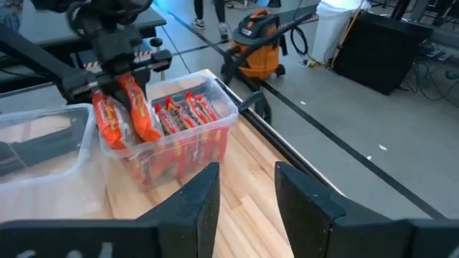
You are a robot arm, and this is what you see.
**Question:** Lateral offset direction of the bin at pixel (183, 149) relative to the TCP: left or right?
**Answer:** left

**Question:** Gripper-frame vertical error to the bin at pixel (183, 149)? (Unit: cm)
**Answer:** down: 14.3 cm

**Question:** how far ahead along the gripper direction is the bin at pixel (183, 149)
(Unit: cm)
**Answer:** around 32.5 cm

